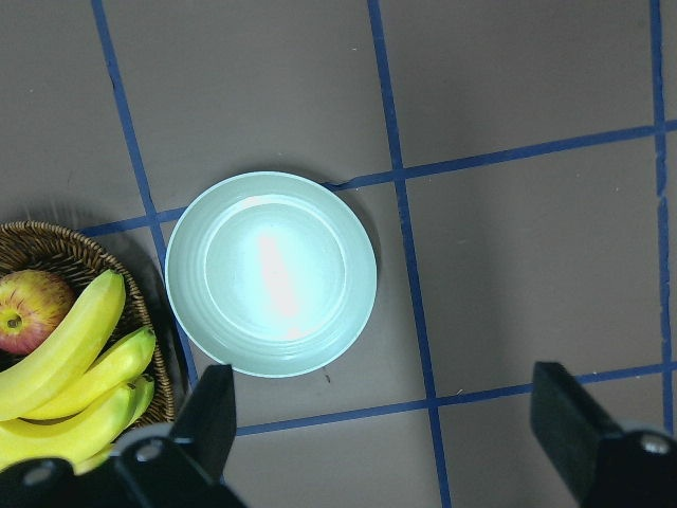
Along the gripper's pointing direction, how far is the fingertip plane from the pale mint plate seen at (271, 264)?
31.0 cm
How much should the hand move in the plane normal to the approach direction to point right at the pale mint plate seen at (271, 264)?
9.1 cm left; 3.7 cm down
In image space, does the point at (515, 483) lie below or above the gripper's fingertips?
below
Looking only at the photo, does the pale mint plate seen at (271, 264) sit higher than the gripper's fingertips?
yes
